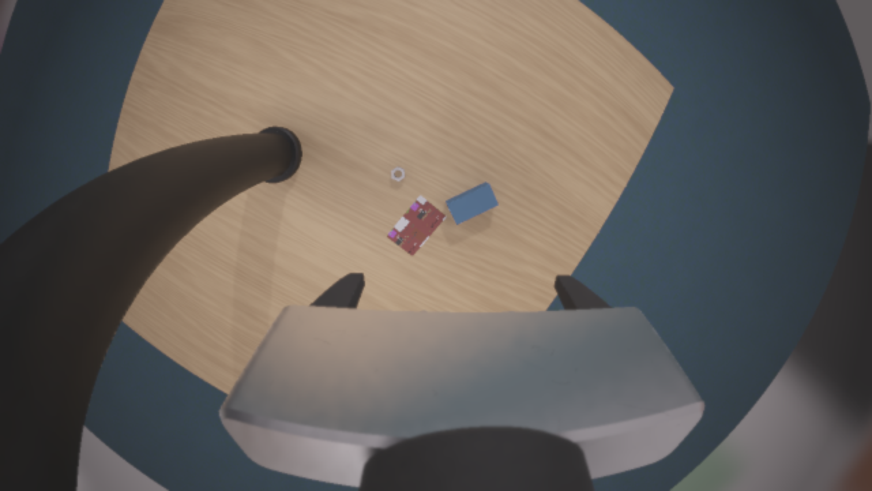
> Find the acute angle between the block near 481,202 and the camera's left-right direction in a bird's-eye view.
Roughly 26 degrees
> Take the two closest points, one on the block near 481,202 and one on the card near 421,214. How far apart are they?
Roughly 1 centimeter
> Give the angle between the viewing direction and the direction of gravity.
Roughly 19 degrees
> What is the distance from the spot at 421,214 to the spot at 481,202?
Roughly 10 centimeters
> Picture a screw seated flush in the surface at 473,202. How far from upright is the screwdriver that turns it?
Roughly 1 degree
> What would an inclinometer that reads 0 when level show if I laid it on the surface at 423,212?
Roughly 0 degrees
